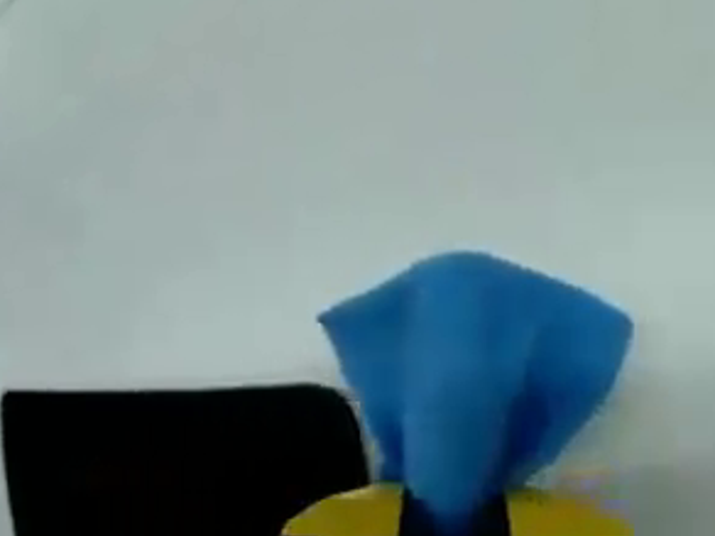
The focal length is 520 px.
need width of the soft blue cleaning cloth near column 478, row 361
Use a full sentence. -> The width across the soft blue cleaning cloth near column 478, row 361 works out to 5.4 cm.
